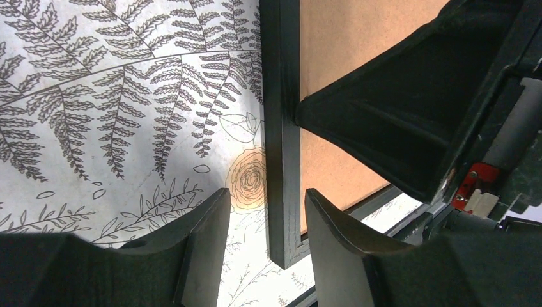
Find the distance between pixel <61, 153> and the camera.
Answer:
100 mm.
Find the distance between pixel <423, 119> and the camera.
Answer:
108 mm.
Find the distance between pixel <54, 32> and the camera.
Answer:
92 mm.
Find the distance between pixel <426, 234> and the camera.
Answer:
402 mm.
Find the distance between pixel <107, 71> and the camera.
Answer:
104 mm.
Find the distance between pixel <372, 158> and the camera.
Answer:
124 mm.
